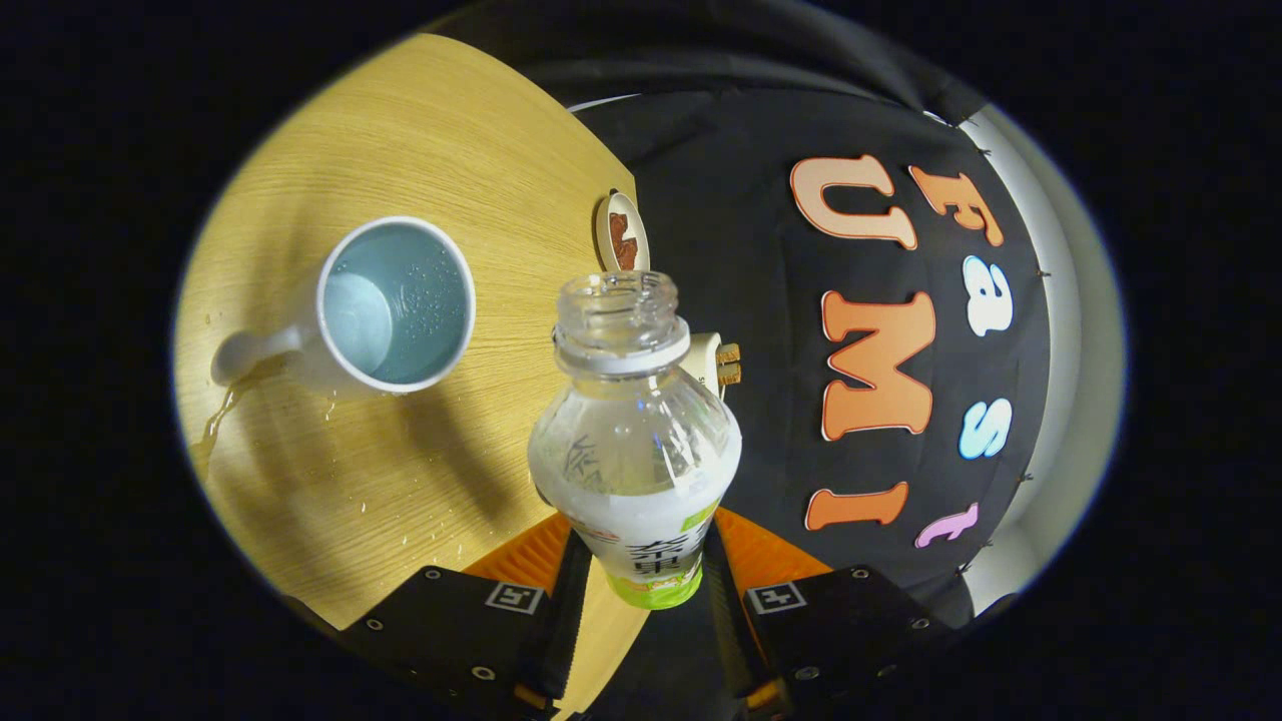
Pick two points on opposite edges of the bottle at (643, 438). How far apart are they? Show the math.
True size ≈ 5.8 cm
Endpoints: (541, 417), (738, 458)
Size in the image = √((738 - 541)² + (458 - 417)²) = 201 px
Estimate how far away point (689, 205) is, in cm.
66.7
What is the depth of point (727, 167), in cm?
62.8
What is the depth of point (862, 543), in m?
0.627
